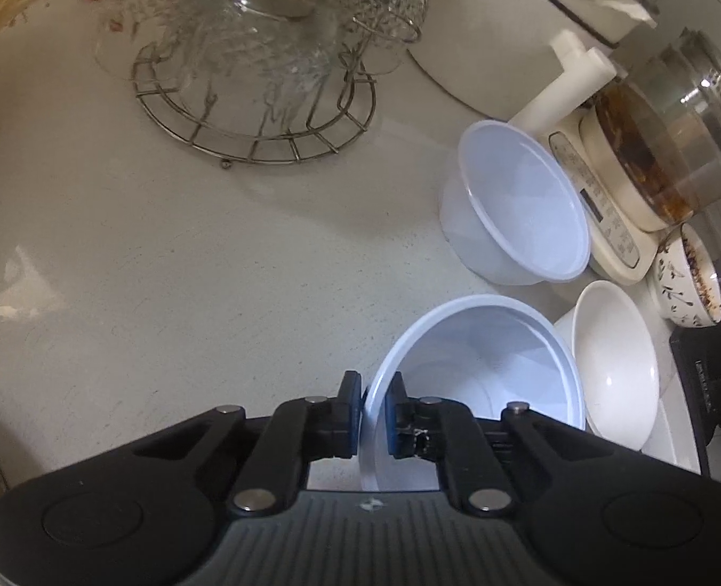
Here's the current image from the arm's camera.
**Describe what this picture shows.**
A black gripper holds the rim of a pale plastic bowl on a light countertop, with other bowls, a wire rack of glassware and a glass kettle-like appliance nearby.

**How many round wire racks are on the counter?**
There is one round wire rack.

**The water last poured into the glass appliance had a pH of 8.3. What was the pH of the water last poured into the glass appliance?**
pH 8.3

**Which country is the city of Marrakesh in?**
Morocco

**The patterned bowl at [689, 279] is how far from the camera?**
29.4cm.

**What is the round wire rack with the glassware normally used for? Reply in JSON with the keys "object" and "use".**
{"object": "round wire rack", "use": "holding glasses and letting them drain or dry"}

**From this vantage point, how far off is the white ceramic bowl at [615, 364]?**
26.1cm.

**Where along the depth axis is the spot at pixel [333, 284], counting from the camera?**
20.7cm.

